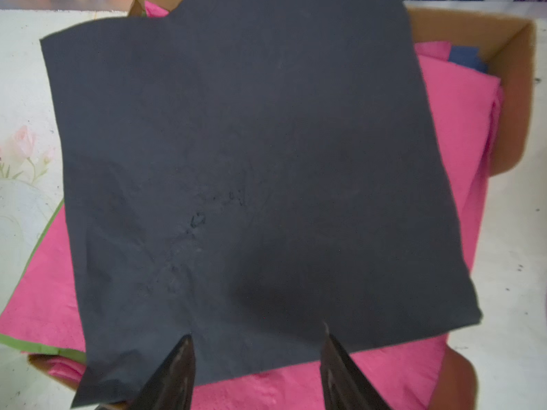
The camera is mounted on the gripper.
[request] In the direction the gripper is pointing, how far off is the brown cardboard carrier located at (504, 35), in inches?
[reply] Roughly 2.9 inches.
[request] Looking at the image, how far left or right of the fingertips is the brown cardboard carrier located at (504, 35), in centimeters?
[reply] 11.7 centimeters right.
